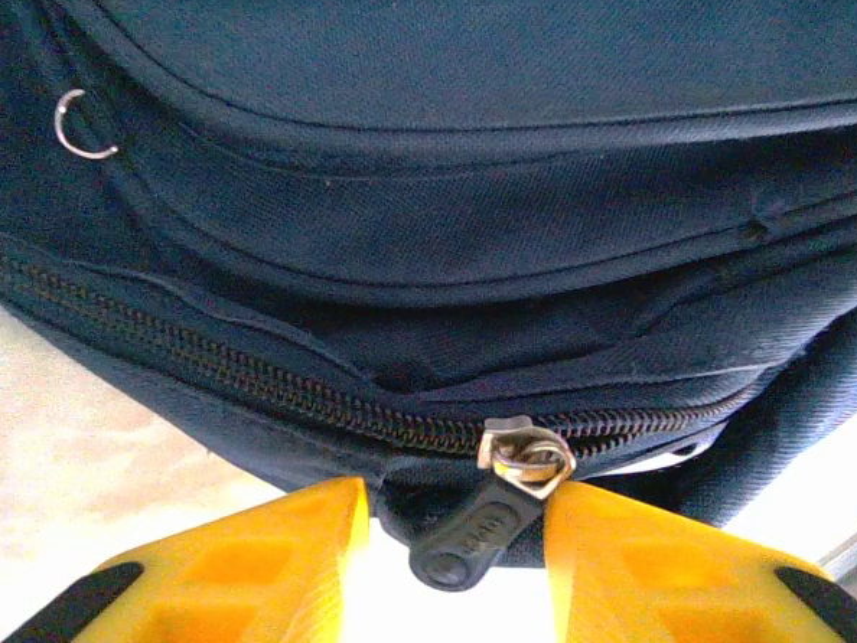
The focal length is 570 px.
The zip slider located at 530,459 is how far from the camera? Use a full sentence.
Relative to the camera, the zip slider sits at a depth of 89 mm.

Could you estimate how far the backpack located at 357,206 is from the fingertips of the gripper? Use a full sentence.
The separation between the fingertips and the backpack measures 60 mm.

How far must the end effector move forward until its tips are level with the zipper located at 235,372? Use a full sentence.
The axial distance from the jaws to the zipper located at 235,372 is 10 mm.

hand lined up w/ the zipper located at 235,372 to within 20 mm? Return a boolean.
false

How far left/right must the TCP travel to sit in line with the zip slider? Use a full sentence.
Seen from the wrist camera, the zip slider is offset from the fingertips by 11 mm right.

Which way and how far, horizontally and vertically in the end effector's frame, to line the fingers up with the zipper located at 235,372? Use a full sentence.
The sideways and vertical offset from the gripper's axis to the zipper located at 235,372 is 37 mm left and 20 mm up.

